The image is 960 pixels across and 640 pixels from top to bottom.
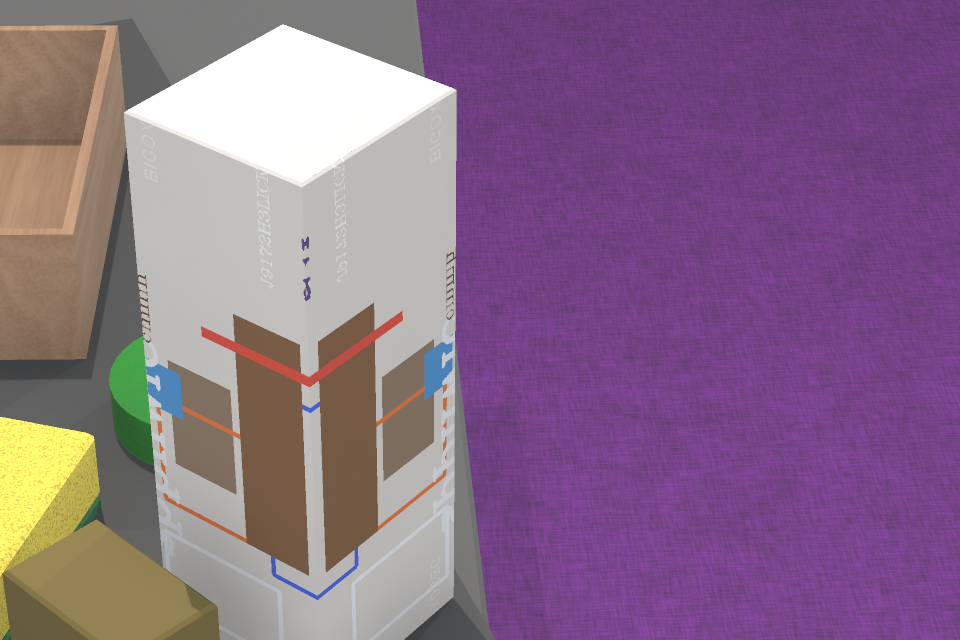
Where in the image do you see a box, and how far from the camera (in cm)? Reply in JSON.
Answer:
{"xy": [301, 336], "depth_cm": 65.8}

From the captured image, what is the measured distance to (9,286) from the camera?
0.877 m

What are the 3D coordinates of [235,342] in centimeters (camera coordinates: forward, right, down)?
(67.8, -7.1, 0.7)

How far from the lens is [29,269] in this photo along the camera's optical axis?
87.3cm

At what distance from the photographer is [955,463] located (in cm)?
234.0

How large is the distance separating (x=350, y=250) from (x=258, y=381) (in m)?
0.052

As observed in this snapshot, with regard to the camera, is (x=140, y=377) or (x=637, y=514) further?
(x=637, y=514)

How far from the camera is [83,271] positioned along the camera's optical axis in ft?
2.925

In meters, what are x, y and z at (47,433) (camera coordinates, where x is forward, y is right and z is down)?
(0.803, -0.149, 0.039)

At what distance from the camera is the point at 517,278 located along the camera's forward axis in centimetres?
260.9

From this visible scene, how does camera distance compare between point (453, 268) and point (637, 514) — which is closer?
point (453, 268)

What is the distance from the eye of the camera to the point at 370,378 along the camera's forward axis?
69.2cm

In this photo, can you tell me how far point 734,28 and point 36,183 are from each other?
220.9 centimetres

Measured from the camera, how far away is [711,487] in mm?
2303

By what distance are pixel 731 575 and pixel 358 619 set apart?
1490 mm

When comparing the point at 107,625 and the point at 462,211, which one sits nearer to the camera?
the point at 107,625

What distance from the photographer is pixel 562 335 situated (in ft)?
8.261

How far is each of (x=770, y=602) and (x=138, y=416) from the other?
4.604 feet
